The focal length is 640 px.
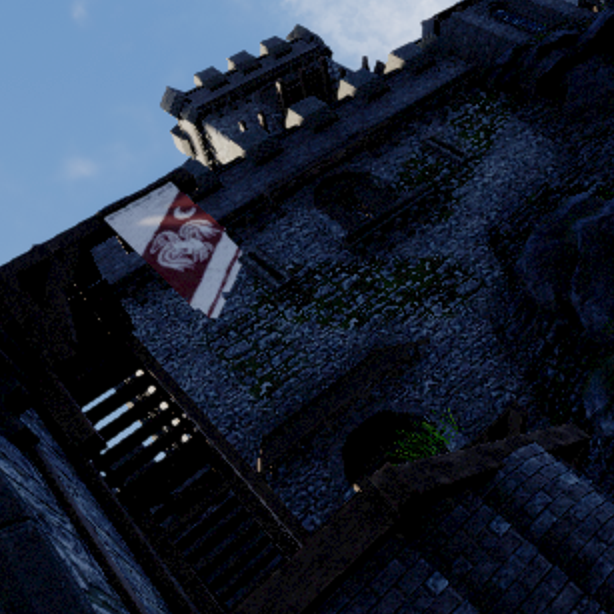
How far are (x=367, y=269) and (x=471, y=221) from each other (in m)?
4.43

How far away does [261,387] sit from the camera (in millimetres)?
20346

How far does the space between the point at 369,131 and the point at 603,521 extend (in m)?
21.9

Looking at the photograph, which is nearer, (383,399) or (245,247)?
(383,399)

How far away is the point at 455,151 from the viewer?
2594cm

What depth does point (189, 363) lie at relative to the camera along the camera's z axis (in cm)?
2151

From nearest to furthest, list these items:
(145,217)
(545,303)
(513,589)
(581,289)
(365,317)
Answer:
(513,589), (145,217), (581,289), (545,303), (365,317)

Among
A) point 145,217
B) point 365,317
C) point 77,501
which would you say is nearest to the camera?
point 77,501

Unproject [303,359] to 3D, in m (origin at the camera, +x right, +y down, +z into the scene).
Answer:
(0.00, 1.66, 20.73)

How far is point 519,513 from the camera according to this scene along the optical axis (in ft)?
22.5

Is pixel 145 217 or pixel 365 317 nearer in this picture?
pixel 145 217

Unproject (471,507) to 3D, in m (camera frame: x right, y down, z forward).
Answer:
(1.77, 2.14, 6.62)

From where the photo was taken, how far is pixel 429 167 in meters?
25.7

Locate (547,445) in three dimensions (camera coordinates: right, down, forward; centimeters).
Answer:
(337, 194, 850)

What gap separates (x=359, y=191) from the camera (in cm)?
2608

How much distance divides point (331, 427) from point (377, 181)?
1187 cm

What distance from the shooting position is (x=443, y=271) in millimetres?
21977

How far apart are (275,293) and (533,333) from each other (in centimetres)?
897

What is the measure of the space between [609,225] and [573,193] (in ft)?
20.4

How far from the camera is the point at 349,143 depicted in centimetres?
2610

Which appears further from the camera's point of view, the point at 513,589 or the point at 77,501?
the point at 77,501

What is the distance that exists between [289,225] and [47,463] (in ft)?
58.7

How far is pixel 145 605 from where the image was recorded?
7118mm
